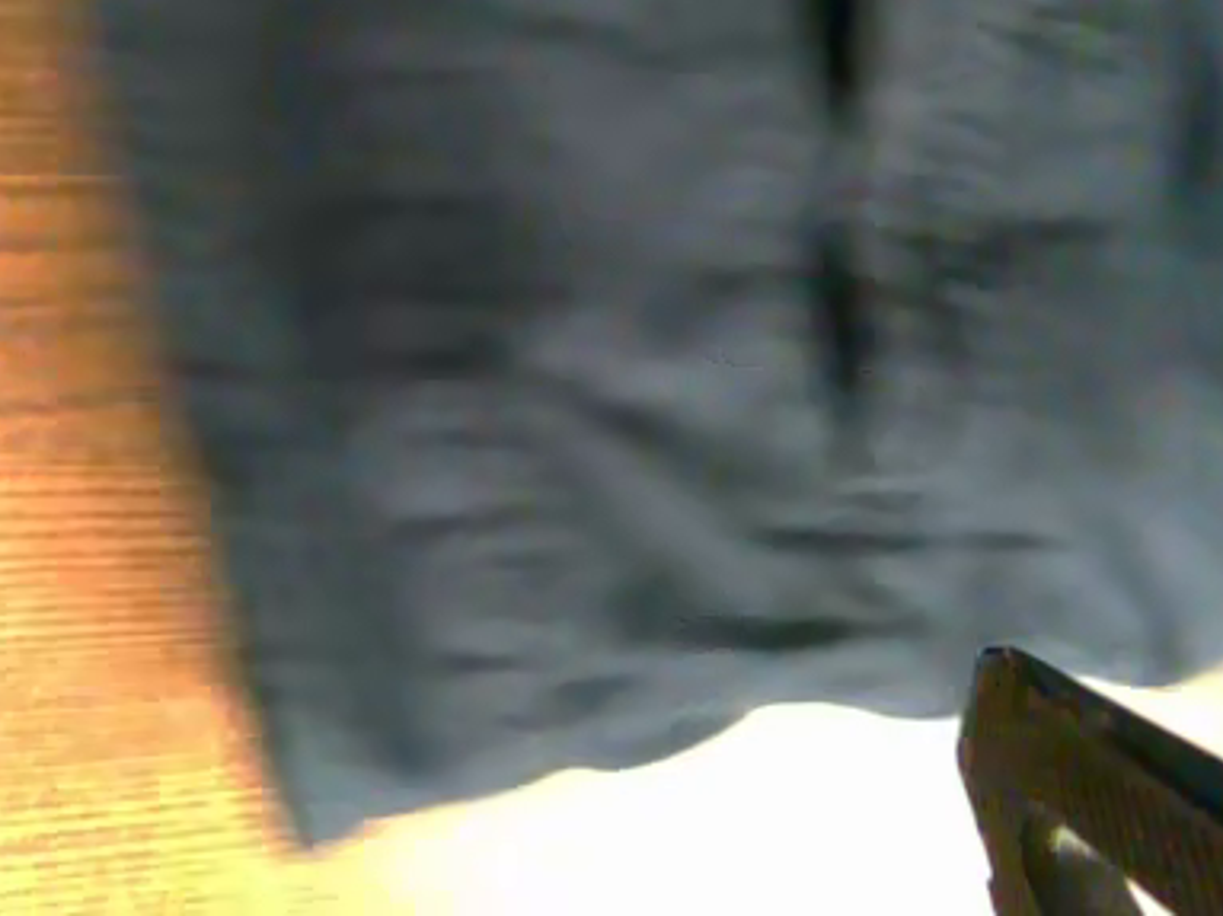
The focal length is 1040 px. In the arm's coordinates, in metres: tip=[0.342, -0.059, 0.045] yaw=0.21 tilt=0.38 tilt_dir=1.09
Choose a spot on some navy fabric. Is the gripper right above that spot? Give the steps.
Navy fabric: at (803, 154)
Going straight down, the gripper lands at: (364, 509)
Offset right in the image ≈ 0.068 m
Offset up in the image ≈ 0.052 m
Image right, in the arm's axes = (cos(yaw), sin(yaw)) = (cos(0.21), sin(0.21)) = (0.978, 0.208)
Image up, in the arm's axes = (-sin(yaw), cos(yaw)) = (-0.208, 0.978)
Move = offset right × image right + offset up × image up = 0.068 × (0.978, 0.208) + 0.052 × (-0.208, 0.978) = (0.056, 0.065) m
Goal = tip + move = (0.342, -0.059) + (0.056, 0.065) = (0.398, 0.006) m
Distance to move = √(0.056² + 0.065²) = 0.086 m
Lined up (within 0.02 m)? 0.086 ≥ 0.02, so no
